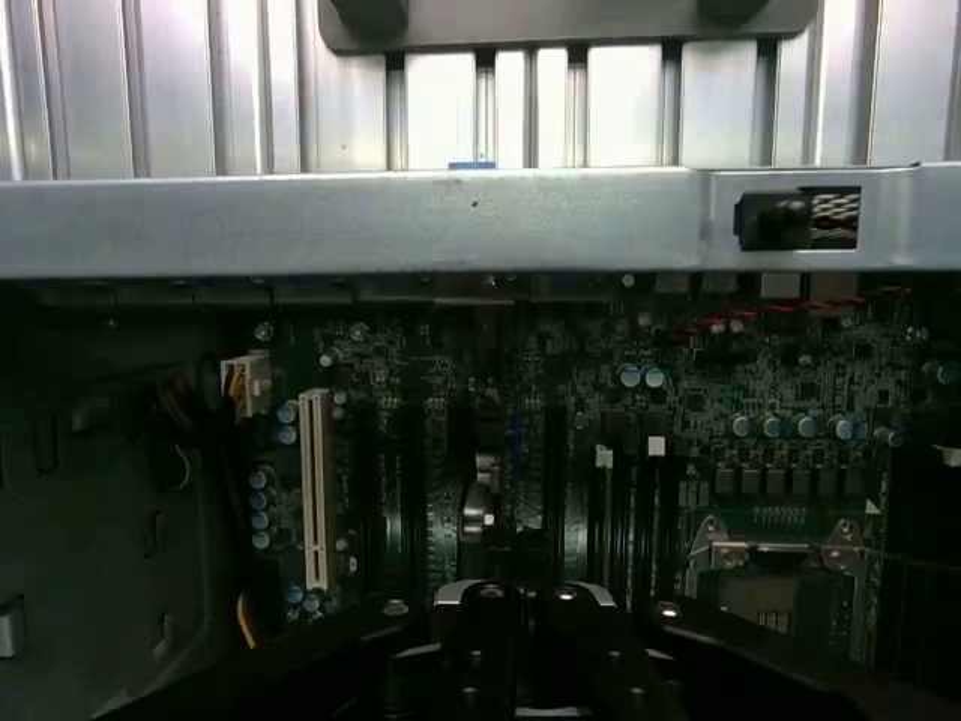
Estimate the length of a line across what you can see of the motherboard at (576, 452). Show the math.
True size ~ 26.9 cm
Edges: (257, 434), (890, 470)
Size in the image = sqrt((890 - 257)**2 + (470 - 434)**2) = 634 px
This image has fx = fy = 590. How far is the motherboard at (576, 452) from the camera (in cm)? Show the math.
Distance = focal length * true size / size in the image = 590 * 26.9 / 634 = 25.0 cm
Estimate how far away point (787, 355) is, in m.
0.241
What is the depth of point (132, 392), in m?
0.195
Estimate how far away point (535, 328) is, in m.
0.248
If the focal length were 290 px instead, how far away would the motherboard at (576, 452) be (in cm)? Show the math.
Distance = focal length * true size / size in the image = 290 * 26.9 / 634 = 12.3 cm
